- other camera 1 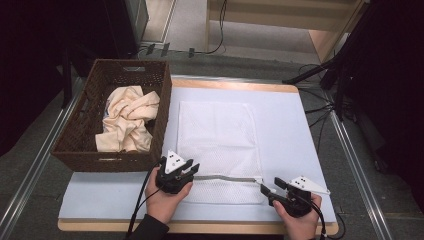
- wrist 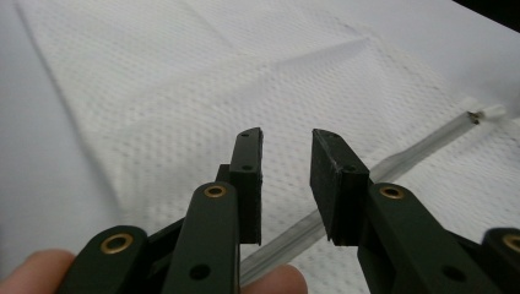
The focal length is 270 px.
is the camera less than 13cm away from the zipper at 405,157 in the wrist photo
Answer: no
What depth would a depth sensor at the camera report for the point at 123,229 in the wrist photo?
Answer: About 6.1cm.
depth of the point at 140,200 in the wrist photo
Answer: The depth is 14.3cm.
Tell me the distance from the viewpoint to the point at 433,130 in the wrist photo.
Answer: Maybe 20.3cm.
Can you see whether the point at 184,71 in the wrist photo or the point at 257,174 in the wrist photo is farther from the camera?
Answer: I'd go with the point at 184,71 in the wrist photo.
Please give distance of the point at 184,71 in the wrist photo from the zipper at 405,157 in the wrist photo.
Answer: About 17.5cm.
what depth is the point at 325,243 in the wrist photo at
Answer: 14.3cm or so.
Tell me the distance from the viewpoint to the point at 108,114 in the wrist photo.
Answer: Depth: 17.3cm.
